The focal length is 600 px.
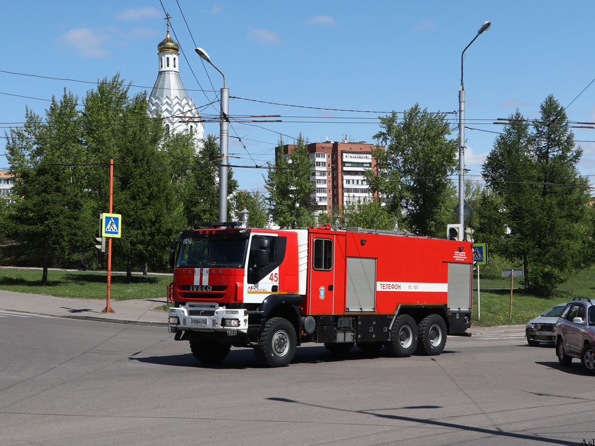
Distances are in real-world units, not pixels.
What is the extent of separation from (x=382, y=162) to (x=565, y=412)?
5703 cm

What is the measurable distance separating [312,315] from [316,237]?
1.68 meters

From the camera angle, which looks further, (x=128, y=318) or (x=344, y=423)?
(x=128, y=318)

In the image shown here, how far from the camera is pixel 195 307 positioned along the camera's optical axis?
482 inches

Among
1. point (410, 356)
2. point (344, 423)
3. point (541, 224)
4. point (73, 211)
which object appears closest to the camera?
point (344, 423)

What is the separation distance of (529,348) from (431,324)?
14.9 ft

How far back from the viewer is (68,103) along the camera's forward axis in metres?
57.3

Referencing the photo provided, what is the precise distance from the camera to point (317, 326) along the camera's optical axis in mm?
12991

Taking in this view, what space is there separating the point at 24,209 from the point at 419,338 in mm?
26607

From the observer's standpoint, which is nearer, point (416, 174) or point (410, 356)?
point (410, 356)

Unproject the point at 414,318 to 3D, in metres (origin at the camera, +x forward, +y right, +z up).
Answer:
(15.66, 3.05, -2.50)

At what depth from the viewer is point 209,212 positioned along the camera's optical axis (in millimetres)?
60963

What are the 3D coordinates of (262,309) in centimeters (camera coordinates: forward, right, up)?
(1189, -69, -172)

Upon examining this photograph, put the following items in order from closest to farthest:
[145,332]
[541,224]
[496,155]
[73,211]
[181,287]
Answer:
[181,287] < [145,332] < [73,211] < [541,224] < [496,155]

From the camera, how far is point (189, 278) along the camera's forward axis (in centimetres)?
1243

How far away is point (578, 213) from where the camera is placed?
165ft

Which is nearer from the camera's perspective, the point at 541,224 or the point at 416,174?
the point at 541,224

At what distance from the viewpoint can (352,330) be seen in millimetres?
13723

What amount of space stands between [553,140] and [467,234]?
37179 millimetres

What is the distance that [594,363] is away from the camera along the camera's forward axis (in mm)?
11983

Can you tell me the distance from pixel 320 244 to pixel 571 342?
5827mm

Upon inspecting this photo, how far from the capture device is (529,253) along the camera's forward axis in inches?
1857

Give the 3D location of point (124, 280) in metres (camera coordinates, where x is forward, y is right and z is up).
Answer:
(41.85, -12.05, -4.00)
